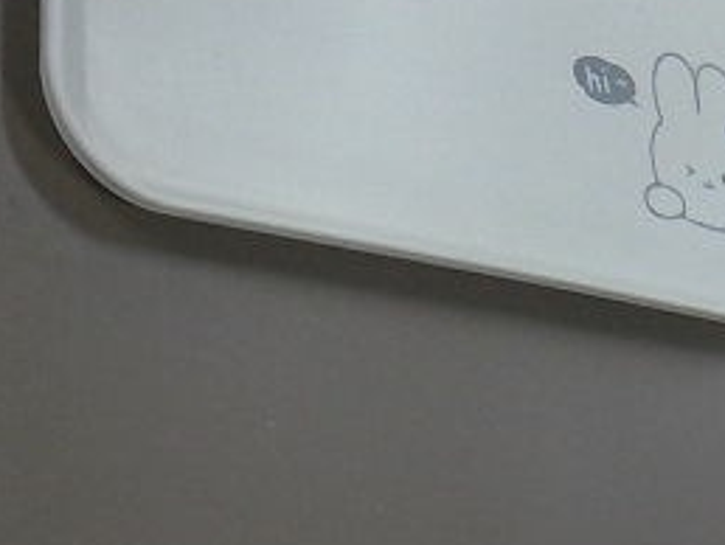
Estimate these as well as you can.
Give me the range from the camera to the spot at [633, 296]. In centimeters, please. I'd estimate 42.4 centimeters.
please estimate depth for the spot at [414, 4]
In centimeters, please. Its depth is about 41.5 centimeters.
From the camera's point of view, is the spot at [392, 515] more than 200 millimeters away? yes
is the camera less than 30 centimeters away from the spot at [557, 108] no
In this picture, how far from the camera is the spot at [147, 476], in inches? It's 12.5 inches away.
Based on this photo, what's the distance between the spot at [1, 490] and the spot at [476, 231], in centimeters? They're about 17.1 centimeters apart.
